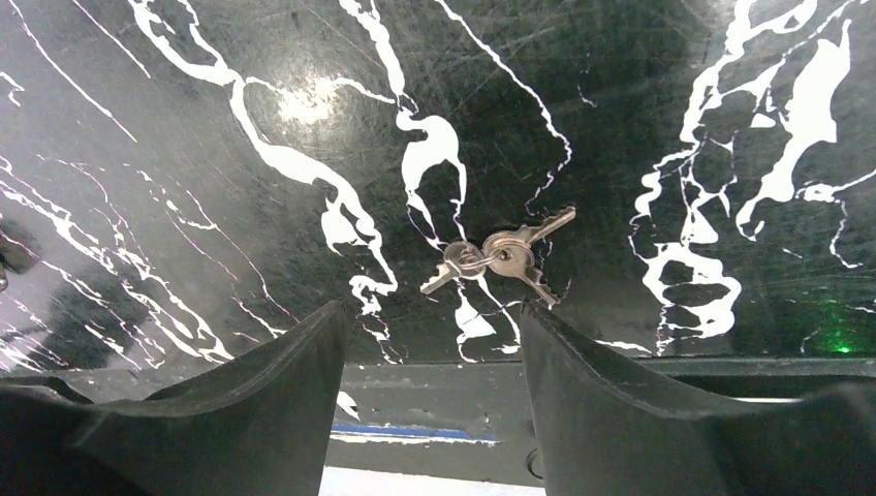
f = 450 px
the silver key at pixel (464,253) offset from fingertips along pointing direction:
14 millimetres
the silver key at pixel (464,253) left/right from fingers:
right: 11 millimetres
